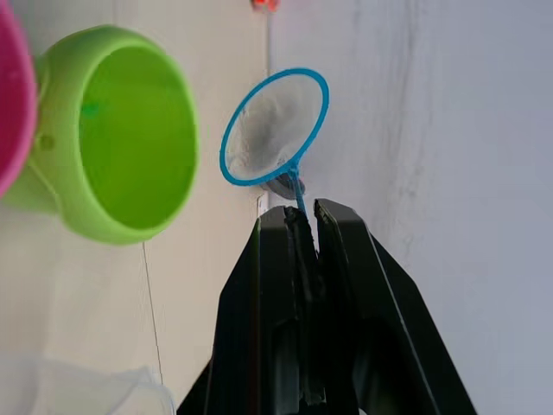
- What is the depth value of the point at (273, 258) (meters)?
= 0.066
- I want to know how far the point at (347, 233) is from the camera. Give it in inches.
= 2.8
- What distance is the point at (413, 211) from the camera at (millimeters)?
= 612
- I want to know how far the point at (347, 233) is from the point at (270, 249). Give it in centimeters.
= 1.6
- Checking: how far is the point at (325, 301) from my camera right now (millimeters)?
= 64
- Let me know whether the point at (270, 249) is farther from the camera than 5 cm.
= yep
